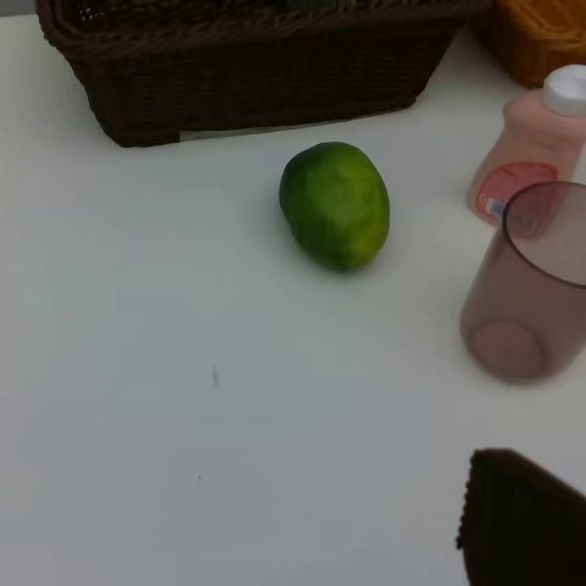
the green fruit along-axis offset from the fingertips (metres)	0.32
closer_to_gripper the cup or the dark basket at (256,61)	cup
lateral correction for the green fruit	right
